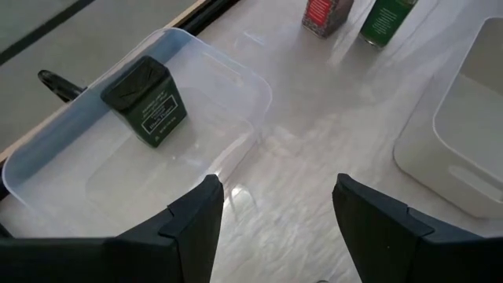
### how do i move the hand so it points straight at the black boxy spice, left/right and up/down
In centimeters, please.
Left: 10.7 centimeters; up: 1.5 centimeters.

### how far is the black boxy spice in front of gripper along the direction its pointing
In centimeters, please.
12.9 centimeters.

